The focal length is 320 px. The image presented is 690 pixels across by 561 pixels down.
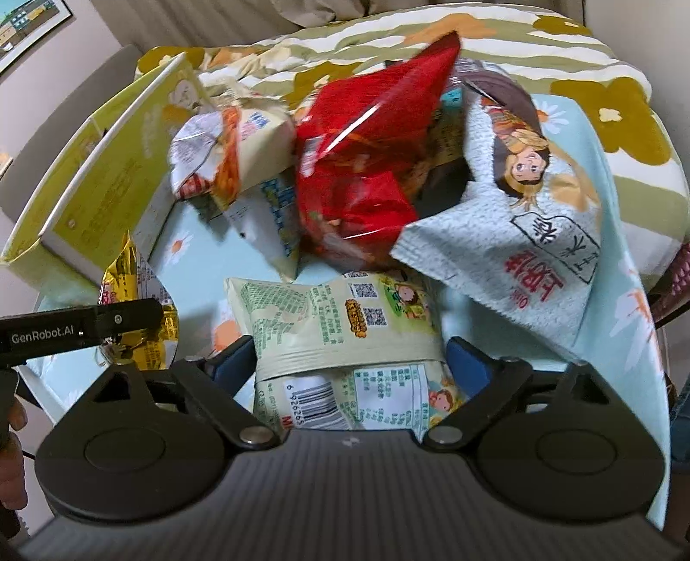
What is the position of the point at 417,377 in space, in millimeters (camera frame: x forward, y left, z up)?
(113, -25, -41)

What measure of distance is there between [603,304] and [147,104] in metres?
0.400

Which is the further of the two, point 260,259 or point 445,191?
point 260,259

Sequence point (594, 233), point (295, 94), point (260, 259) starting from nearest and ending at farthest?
point (594, 233) → point (260, 259) → point (295, 94)

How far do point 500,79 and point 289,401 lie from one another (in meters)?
0.199

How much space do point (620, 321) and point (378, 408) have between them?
112 millimetres

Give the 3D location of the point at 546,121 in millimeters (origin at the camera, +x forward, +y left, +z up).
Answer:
(214, -166, 124)

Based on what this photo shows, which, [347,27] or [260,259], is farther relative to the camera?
[347,27]

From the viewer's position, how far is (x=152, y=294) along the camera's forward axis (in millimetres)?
173

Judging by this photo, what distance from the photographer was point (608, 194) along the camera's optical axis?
135 mm

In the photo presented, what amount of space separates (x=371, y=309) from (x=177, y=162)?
21.1 cm

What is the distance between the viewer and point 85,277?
8.19 inches

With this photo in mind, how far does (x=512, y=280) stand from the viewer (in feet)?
0.381

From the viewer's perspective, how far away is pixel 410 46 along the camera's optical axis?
2.189ft

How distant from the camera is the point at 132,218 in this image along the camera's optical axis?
0.846 ft

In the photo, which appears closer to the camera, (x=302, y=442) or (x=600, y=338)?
(x=302, y=442)

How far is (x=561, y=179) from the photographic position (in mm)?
104

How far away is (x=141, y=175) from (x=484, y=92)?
0.305m

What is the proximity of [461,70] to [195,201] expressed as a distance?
27.6 cm

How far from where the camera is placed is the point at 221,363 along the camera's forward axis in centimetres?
10.2

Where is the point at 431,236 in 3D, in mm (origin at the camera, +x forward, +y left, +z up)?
(114, -30, 11)

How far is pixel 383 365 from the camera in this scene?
0.114 metres

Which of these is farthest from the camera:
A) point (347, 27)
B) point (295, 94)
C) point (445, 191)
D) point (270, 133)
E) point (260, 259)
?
point (347, 27)
